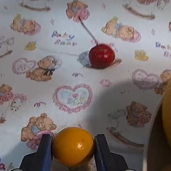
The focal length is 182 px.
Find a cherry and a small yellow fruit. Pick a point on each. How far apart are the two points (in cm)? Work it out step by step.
Cherry: pixel (102, 56), depth ≈ 17.4 cm
Small yellow fruit: pixel (72, 146), depth ≈ 10.4 cm
Difference across the image ≈ 7.3 cm
Depth difference = 17.4 − 10.4 = 7.0 cm
Total distance = √(difference across the image² + depth difference²) = √(7.3² + 7.0²) = 10.1 cm
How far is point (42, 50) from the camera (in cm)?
21.2
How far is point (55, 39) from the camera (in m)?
0.222
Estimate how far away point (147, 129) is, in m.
0.141
